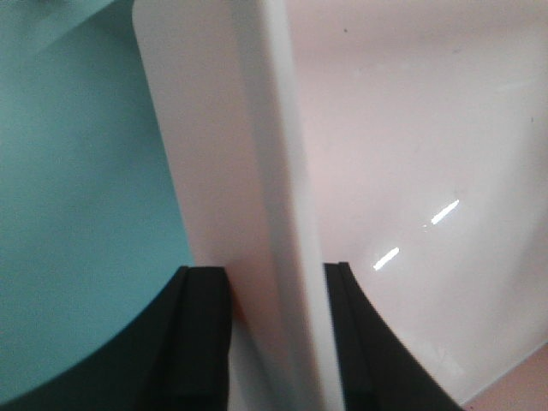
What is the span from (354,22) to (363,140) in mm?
53

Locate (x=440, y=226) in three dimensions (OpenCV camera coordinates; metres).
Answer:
(0.090, 0.021, 0.220)

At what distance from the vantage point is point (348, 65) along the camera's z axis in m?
0.193

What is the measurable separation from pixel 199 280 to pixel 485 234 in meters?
0.189

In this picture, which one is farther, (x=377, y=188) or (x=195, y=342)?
(x=377, y=188)

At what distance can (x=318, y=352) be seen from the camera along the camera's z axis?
69 mm

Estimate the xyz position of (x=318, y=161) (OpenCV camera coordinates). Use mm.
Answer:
(25, -12, 196)

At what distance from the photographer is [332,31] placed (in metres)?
0.189

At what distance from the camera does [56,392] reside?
6.2 cm

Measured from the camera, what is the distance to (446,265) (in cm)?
22.3

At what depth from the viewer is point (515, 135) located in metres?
0.230

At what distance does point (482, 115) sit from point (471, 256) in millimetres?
75

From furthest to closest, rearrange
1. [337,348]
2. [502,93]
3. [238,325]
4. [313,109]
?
[502,93] > [313,109] > [238,325] > [337,348]

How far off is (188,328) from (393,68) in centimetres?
15.9

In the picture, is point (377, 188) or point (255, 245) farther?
point (377, 188)

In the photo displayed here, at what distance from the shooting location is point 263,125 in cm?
7.6

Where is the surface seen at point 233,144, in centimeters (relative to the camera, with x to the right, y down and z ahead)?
(-0.7, -0.9, 9.0)

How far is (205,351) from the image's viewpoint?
75mm

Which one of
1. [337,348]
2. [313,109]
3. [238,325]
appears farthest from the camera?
[313,109]

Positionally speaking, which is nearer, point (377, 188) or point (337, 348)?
point (337, 348)

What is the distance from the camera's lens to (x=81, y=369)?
0.068m

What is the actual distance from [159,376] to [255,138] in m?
0.044

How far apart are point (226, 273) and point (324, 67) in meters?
0.121
